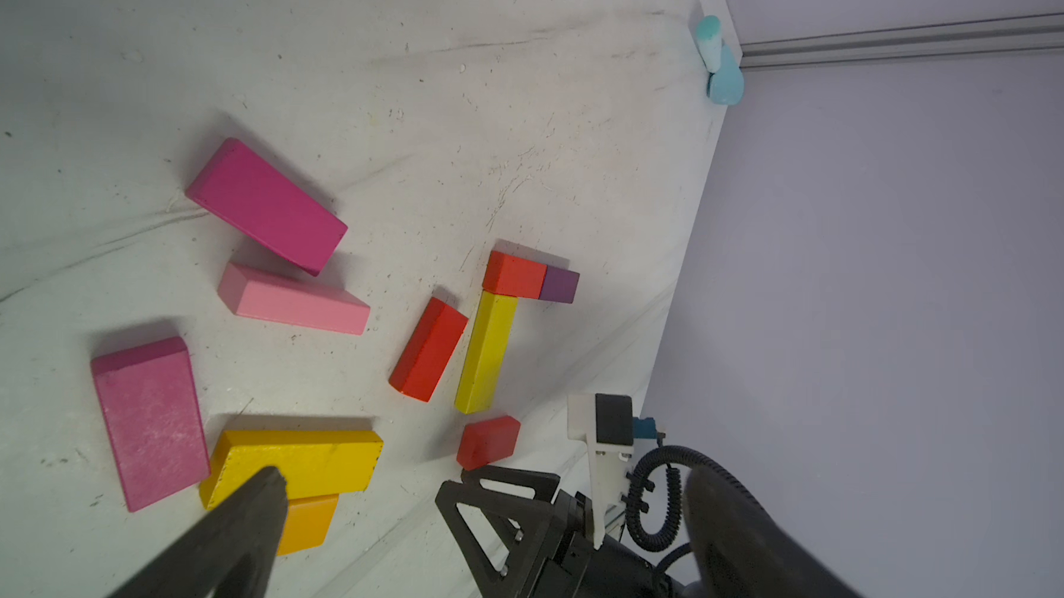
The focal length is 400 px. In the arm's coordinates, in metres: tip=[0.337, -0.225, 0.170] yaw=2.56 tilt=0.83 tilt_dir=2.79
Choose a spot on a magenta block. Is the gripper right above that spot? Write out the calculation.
Magenta block: at (144, 378)
Spot straight below the gripper: (286, 327)
Gap right in the image ≈ -0.049 m
Gap up in the image ≈ -0.008 m
Image right, in the arm's axes = (cos(yaw), sin(yaw)) = (cos(2.56), sin(2.56)) = (-0.836, 0.549)
Image up, in the arm's axes = (-sin(yaw), cos(yaw)) = (-0.549, -0.836)
Move = gap right * image right + gap up * image up = -0.049 * (-0.836, 0.549) + (-0.008) * (-0.549, -0.836) = (0.045, -0.020) m
New position = tip + move = (0.337, -0.225) + (0.045, -0.020) = (0.382, -0.245) m
Distance to move = sqrt(0.045^2 + (-0.020)^2) = 0.049 m
Lined up (within 0.02 m)? 0.049 >= 0.02, so no
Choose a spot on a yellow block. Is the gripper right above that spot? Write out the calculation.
Yellow block: at (496, 306)
Spot straight below the gripper: (286, 327)
Gap right in the image ≈ 0.153 m
Gap up in the image ≈ -0.043 m (as if seen from straight overhead; perspective puts the point's pixel above the landing spot)
Image right, in the arm's axes = (cos(yaw), sin(yaw)) = (cos(2.56), sin(2.56)) = (-0.836, 0.549)
Image up, in the arm's axes = (-sin(yaw), cos(yaw)) = (-0.549, -0.836)
Move = gap right * image right + gap up * image up = 0.153 * (-0.836, 0.549) + (-0.043) * (-0.549, -0.836) = (-0.104, 0.120) m
New position = tip + move = (0.337, -0.225) + (-0.104, 0.120) = (0.233, -0.105) m
Distance to move = sqrt((-0.104)^2 + 0.120^2) = 0.159 m
Lined up (within 0.02 m)? 0.159 >= 0.02, so no
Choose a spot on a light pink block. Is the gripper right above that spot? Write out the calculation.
Light pink block: at (263, 296)
Spot straight below the gripper: (286, 327)
Gap right in the image ≈ -0.007 m
Gap up in the image ≈ 0.016 m
Image right, in the arm's axes = (cos(yaw), sin(yaw)) = (cos(2.56), sin(2.56)) = (-0.836, 0.549)
Image up, in the arm's axes = (-sin(yaw), cos(yaw)) = (-0.549, -0.836)
Move = gap right * image right + gap up * image up = -0.007 * (-0.836, 0.549) + 0.016 * (-0.549, -0.836) = (-0.003, -0.017) m
New position = tip + move = (0.337, -0.225) + (-0.003, -0.017) = (0.334, -0.242) m
Distance to move = sqrt((-0.003)^2 + (-0.017)^2) = 0.017 m
Lined up (within 0.02 m)? 0.017 < 0.02, so yes
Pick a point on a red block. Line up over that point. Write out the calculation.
Red block: at (425, 358)
Spot straight below the gripper: (286, 327)
Gap right in the image ≈ 0.085 m
Gap up in the image ≈ -0.057 m
Image right, in the arm's axes = (cos(yaw), sin(yaw)) = (cos(2.56), sin(2.56)) = (-0.836, 0.549)
Image up, in the arm's axes = (-sin(yaw), cos(yaw)) = (-0.549, -0.836)
Move = gap right * image right + gap up * image up = 0.085 * (-0.836, 0.549) + (-0.057) * (-0.549, -0.836) = (-0.040, 0.094) m
New position = tip + move = (0.337, -0.225) + (-0.040, 0.094) = (0.297, -0.131) m
Distance to move = sqrt((-0.040)^2 + 0.094^2) = 0.102 m
Lined up before the move (within 0.02 m)? 0.102 >= 0.02, so no
